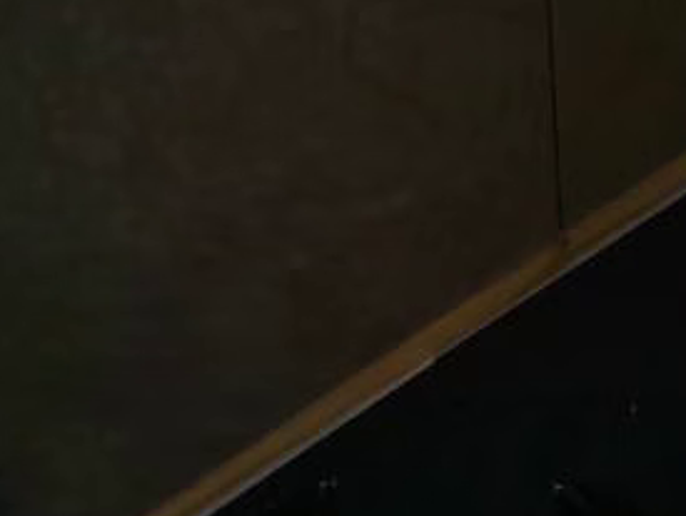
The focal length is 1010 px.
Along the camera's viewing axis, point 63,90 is 46 centimetres out.
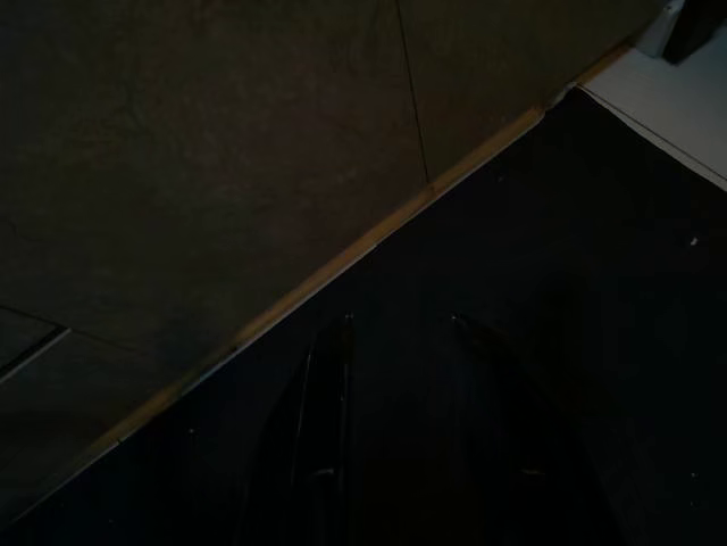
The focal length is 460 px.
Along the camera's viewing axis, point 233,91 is 45 centimetres out.
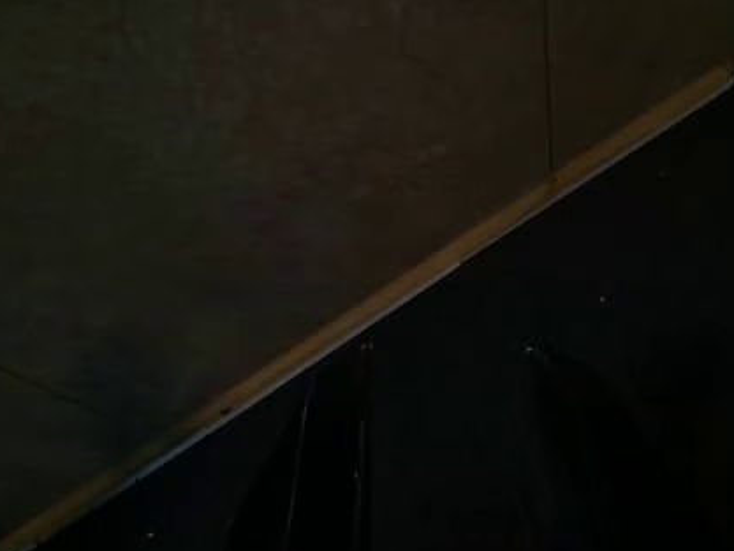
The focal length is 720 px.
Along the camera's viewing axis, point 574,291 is 74 centimetres out.
